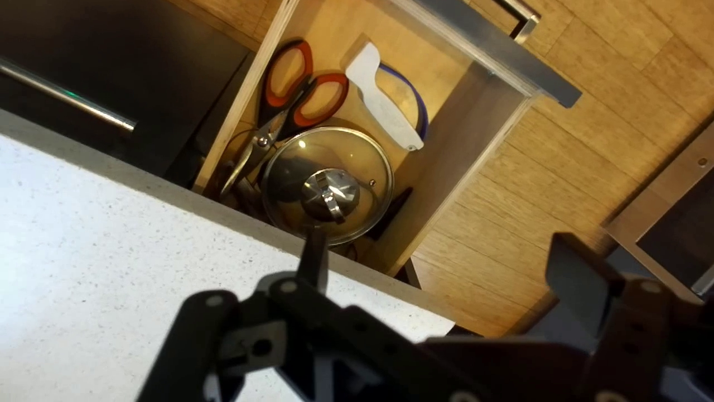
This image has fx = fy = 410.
### Find the distance between point (x=396, y=254) and the camera.
52.4 cm

### For this image, determine the depth of point (x=693, y=228).
140.1 cm

### How much more distant from the viewpoint is point (x=656, y=164) than point (x=74, y=340)?
108.7 cm

### Give the depth of point (x=522, y=73) relative to the camera.
38.6 cm

